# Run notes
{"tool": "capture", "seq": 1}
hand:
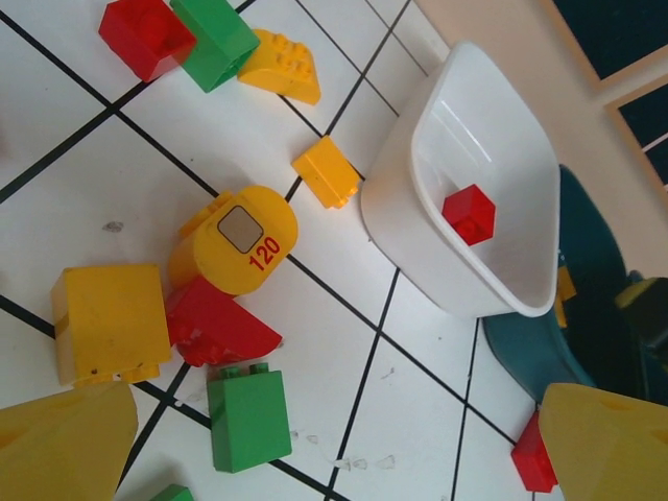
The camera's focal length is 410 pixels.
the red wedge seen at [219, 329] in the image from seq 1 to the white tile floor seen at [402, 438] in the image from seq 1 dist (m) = 0.15
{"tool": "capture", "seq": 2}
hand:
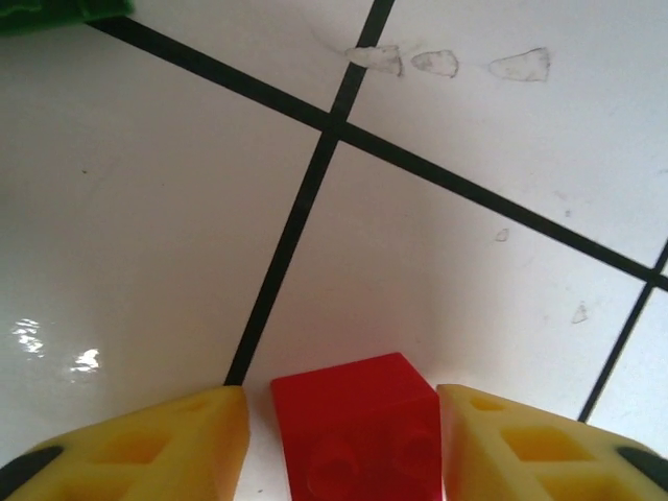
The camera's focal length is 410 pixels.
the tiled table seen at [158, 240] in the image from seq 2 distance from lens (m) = 0.08
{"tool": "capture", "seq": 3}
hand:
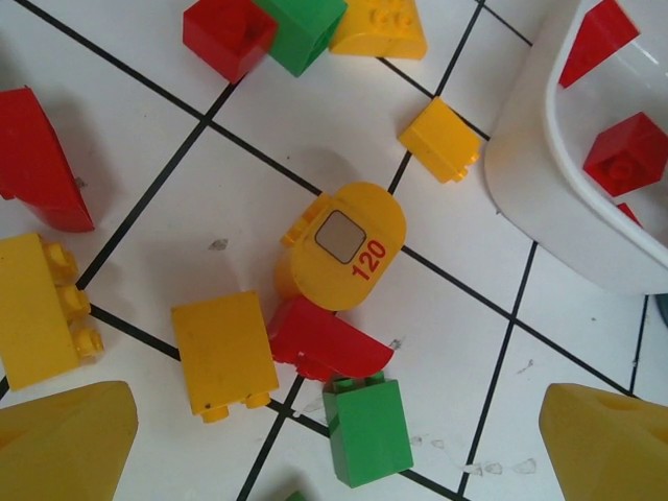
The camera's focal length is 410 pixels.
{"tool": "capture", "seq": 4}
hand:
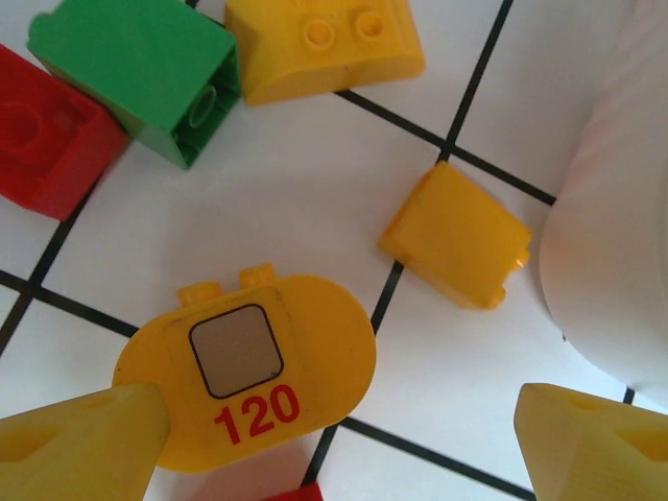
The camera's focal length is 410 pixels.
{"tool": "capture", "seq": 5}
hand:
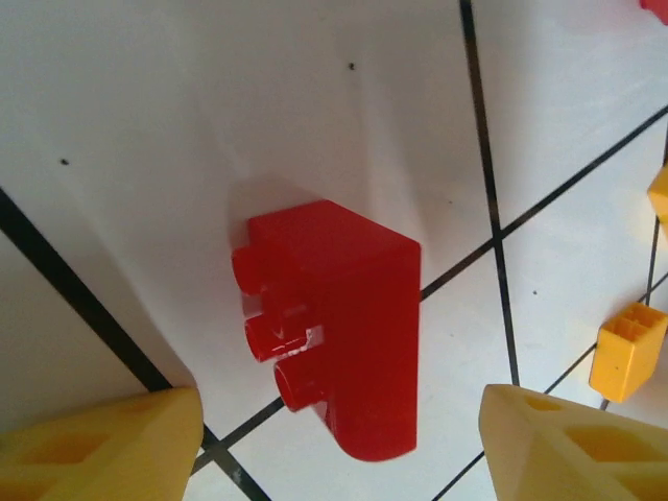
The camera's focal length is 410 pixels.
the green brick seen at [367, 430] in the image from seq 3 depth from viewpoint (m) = 0.18
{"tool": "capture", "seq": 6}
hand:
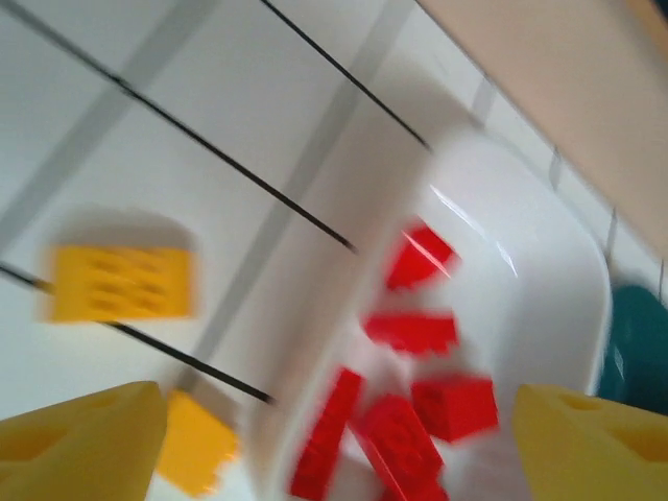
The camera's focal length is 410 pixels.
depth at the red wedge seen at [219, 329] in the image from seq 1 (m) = 0.17
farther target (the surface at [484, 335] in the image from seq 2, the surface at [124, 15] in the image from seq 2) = surface at [484, 335] in the image from seq 2
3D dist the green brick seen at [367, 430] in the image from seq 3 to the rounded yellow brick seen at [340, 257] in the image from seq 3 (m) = 0.08
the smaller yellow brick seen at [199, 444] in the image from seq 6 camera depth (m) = 0.18
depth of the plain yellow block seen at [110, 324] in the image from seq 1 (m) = 0.14
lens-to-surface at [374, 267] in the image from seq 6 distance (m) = 0.19
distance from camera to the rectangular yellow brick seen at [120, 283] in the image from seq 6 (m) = 0.17
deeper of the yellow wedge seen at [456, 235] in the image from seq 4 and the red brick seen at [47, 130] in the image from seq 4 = yellow wedge
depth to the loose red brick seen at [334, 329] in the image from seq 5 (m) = 0.06
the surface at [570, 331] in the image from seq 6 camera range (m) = 0.26
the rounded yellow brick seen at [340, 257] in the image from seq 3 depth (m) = 0.17
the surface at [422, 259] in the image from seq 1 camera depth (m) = 0.28
